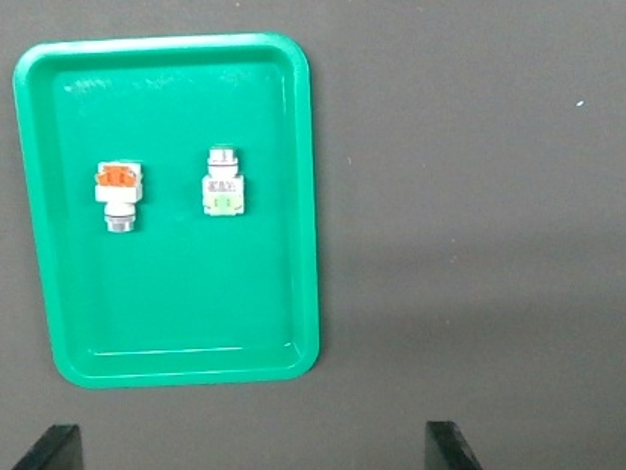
Planning a pinch grasp on the green tray: how wide is it?
Answer: around 26.4 cm
